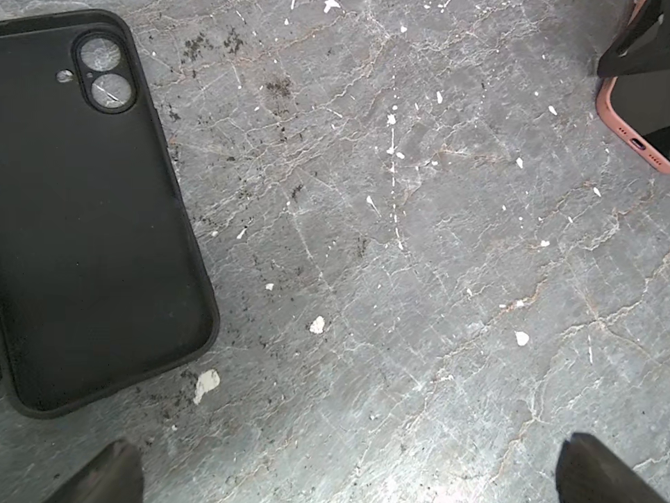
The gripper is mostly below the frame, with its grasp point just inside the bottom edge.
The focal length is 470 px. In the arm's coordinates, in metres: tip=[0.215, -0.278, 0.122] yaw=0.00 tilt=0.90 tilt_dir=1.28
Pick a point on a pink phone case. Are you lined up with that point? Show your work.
Pink phone case: pixel (611, 116)
Where the gripper would land if lowered vertically: (258, 441)
Gap right in the image ≈ 0.223 m
Gap up in the image ≈ 0.180 m
Image right, in the arm's axes = (cos(yaw), sin(yaw)) = (cos(0.00), sin(0.00)) = (1.000, 0.000)
Image up, in the arm's axes = (-sin(yaw), cos(yaw)) = (0.000, 1.000)
Move = gap right · image right + gap up · image up = 0.223 · (1.000, 0.000) + 0.180 · (0.000, 1.000) = (0.223, 0.180) m
New position = tip + move = (0.215, -0.278) + (0.223, 0.180) = (0.438, -0.098) m
Distance to move = √(0.223² + 0.180²) = 0.287 m
Lined up (within 0.02 m)? 0.287 ≥ 0.02, so no
